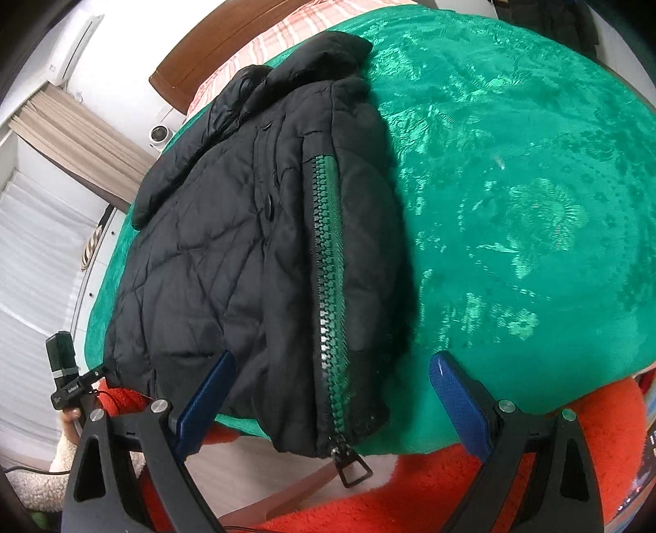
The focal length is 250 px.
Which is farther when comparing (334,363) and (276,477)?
(276,477)

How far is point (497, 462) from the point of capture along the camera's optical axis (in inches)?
1.56

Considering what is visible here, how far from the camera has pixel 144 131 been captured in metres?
1.57

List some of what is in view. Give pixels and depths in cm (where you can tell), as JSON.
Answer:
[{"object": "green bedspread", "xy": [513, 185]}, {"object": "zipper", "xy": [328, 287], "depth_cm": 10.7}, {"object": "wooden headboard", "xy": [212, 53]}, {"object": "orange fleece blanket", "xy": [450, 484]}]

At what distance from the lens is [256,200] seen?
15.5 centimetres

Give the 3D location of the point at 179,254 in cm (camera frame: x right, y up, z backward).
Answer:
(-13.9, 2.4, -19.7)

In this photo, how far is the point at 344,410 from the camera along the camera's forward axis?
94mm

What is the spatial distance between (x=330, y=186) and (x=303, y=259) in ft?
0.13

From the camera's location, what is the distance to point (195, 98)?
129.6cm

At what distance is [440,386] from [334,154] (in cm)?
12.6

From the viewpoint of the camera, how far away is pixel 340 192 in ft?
0.38

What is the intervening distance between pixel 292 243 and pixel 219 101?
0.29 m

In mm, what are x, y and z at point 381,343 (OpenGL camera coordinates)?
(22, -27, -104)

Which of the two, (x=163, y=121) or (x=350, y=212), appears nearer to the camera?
(x=350, y=212)

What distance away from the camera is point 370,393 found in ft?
0.32

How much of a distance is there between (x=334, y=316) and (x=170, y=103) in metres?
2.38

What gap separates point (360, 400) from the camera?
9.6 cm

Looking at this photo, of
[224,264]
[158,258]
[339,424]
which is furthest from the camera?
[158,258]
